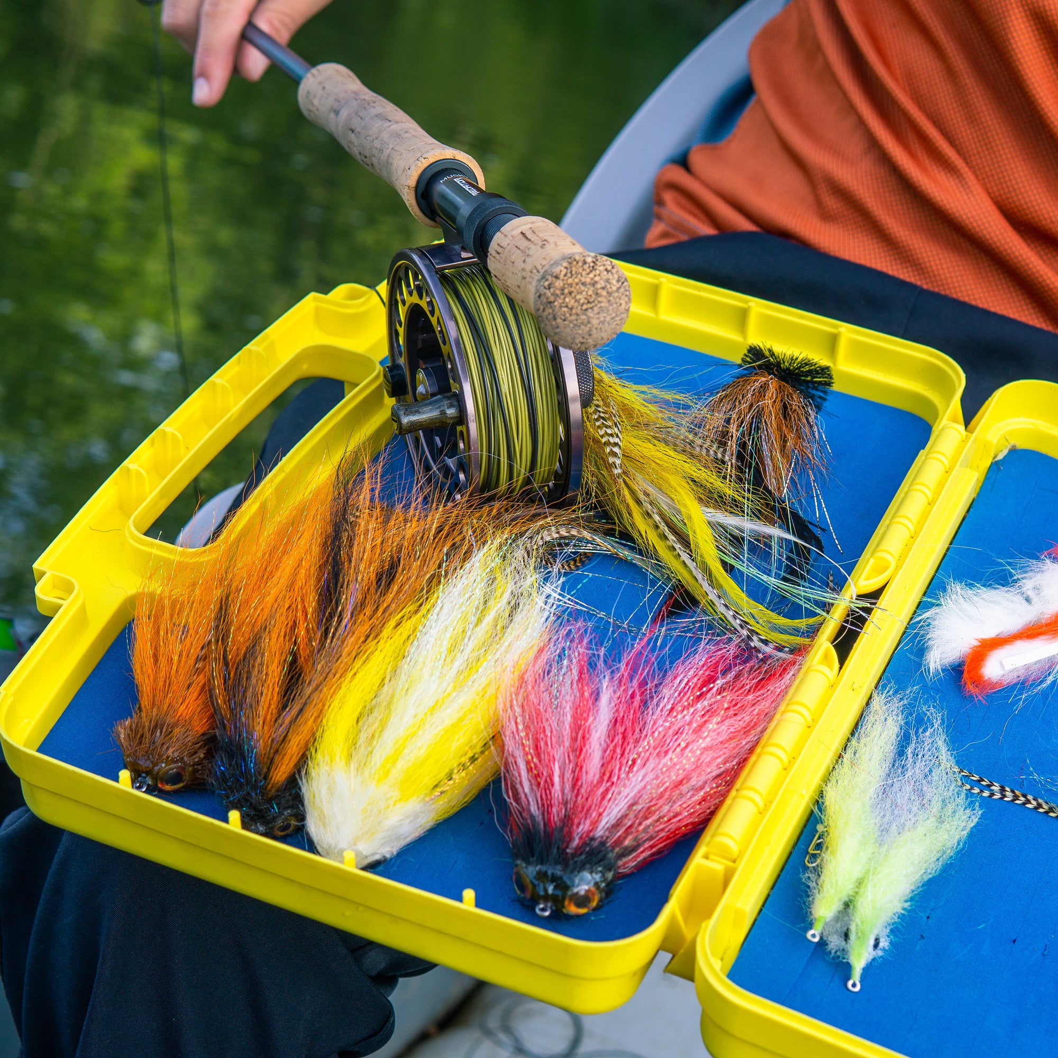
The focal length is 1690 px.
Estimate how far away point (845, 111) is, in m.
0.95
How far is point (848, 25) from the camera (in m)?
0.94
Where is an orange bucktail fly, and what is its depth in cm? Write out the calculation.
Pixel: (346, 625)
Edge pixels: (219, 790), (428, 498)
Size in pixels = √((428 − 219)² + (790 − 498)²) = 359 px
Actual size ≈ 14.4 cm
Distance = focal length × actual size / size in pixels = 1690 × 14.4 / 359 = 67.8 cm
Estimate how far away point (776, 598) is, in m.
0.74
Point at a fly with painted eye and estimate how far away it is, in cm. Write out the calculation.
Pixel: (621, 759)
Edge pixels: (513, 859), (744, 649)
Size in pixels = √((744 − 513)² + (859 − 649)²) = 312 px
Actual size ≈ 11.8 cm
Distance = focal length × actual size / size in pixels = 1690 × 11.8 / 312 = 63.9 cm
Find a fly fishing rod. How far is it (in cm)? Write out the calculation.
Pixel: (471, 306)
Edge pixels: (251, 22), (568, 496)
Size in pixels = √((568 − 251)² + (496 − 22)²) = 570 px
Actual size ≈ 24.3 cm
Distance = focal length × actual size / size in pixels = 1690 × 24.3 / 570 = 72.0 cm
